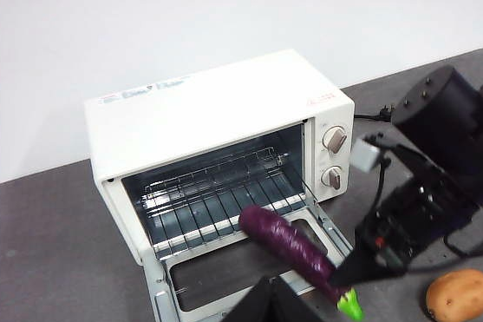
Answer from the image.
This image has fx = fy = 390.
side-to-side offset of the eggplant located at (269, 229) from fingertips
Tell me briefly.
0.003 m left or so.
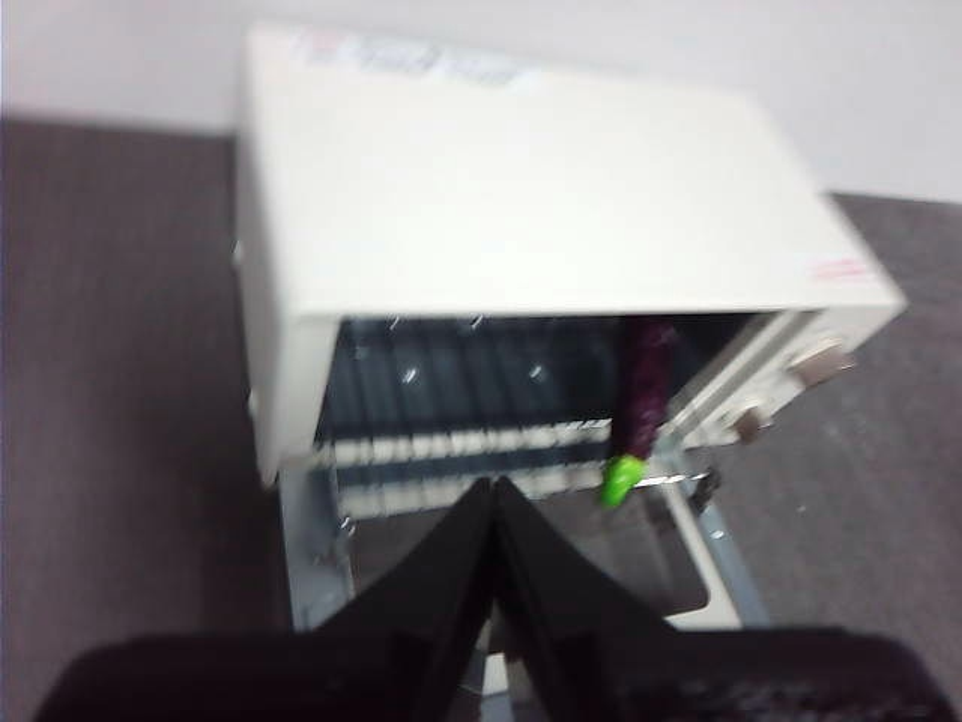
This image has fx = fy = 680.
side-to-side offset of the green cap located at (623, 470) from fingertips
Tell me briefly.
0.076 m right or so.
